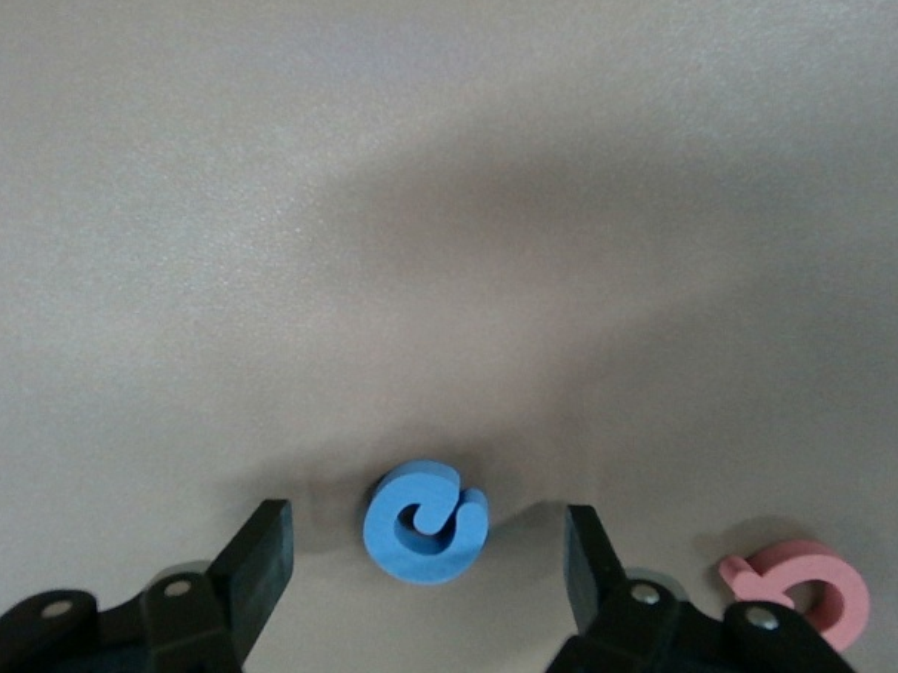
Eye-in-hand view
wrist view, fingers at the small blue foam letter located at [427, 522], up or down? up
